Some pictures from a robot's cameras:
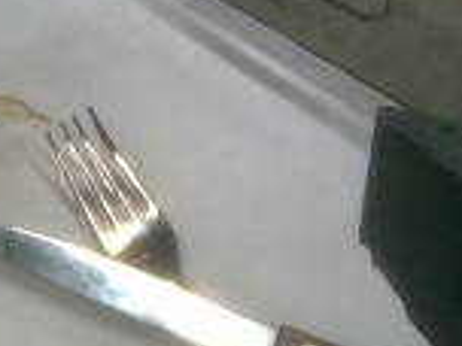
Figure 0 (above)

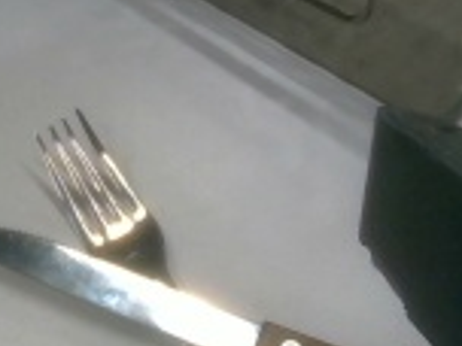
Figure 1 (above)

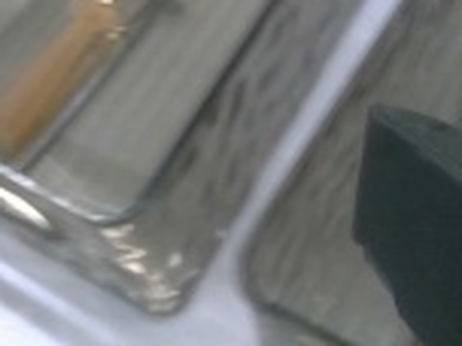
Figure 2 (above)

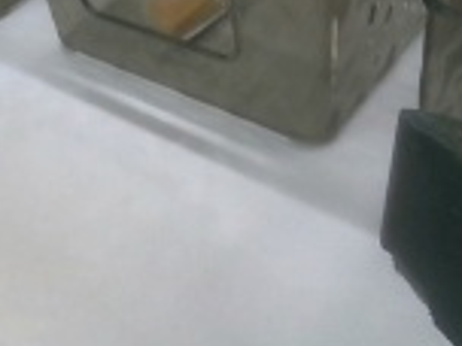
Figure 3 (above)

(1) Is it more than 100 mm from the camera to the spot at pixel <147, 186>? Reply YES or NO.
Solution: YES
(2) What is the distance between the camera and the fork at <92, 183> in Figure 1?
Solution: 234 mm
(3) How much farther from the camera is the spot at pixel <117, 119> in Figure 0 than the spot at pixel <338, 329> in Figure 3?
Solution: 37 mm
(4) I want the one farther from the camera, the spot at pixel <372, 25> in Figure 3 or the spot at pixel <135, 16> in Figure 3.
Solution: the spot at pixel <135, 16> in Figure 3
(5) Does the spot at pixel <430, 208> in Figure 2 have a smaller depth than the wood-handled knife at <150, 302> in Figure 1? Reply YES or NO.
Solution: YES
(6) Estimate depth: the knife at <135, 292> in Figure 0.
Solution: 199 mm
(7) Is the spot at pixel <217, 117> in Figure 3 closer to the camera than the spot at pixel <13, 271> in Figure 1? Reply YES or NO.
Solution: NO
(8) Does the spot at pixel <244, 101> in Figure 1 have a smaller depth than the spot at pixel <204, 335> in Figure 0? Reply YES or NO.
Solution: NO
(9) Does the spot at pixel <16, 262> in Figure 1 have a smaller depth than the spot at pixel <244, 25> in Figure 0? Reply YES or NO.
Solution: YES
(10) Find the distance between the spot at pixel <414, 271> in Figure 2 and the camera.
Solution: 92 mm
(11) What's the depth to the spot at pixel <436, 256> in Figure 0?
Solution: 93 mm
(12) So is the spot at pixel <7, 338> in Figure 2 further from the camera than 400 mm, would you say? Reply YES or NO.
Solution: NO
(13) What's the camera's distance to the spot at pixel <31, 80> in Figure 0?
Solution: 262 mm
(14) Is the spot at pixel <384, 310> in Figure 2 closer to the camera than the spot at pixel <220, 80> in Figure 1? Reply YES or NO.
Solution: YES
